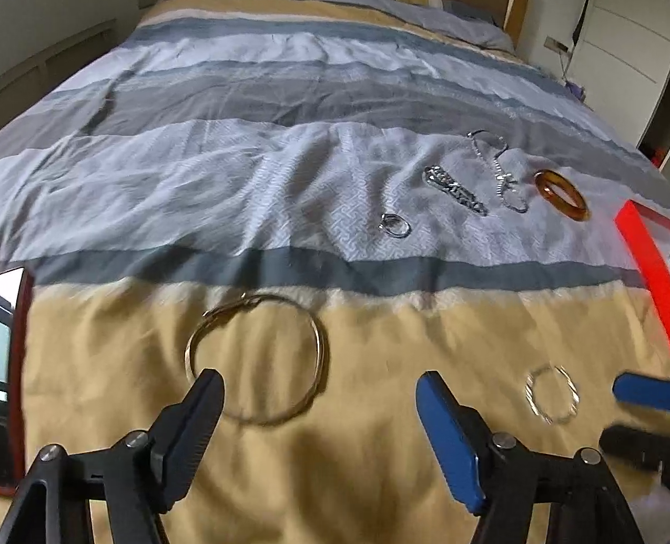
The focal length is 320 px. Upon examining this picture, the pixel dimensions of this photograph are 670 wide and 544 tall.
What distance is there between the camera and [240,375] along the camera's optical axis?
145 millimetres

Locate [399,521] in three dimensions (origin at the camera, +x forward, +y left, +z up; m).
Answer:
(0.109, -0.030, -0.109)

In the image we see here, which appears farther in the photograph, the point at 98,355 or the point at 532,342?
the point at 532,342

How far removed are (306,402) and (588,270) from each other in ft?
0.848

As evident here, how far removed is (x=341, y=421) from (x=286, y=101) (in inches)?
13.33

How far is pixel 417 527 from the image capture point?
0.107 metres

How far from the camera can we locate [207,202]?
207 millimetres

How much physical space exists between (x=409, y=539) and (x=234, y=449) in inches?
3.54

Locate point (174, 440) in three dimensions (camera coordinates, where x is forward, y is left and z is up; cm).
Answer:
(6.7, 4.0, -4.2)

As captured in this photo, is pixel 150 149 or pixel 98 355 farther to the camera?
pixel 150 149

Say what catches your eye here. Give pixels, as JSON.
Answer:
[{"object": "thin bangle", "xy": [258, 359]}]

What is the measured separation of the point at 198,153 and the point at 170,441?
247 millimetres

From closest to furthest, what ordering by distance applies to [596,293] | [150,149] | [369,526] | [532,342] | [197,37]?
[369,526] → [532,342] → [596,293] → [150,149] → [197,37]

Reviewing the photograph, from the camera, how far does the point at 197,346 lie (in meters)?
0.150

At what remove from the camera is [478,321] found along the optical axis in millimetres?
178

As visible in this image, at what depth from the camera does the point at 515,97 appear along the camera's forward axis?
1.808ft

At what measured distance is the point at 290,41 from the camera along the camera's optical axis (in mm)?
581

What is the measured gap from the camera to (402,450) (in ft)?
0.406
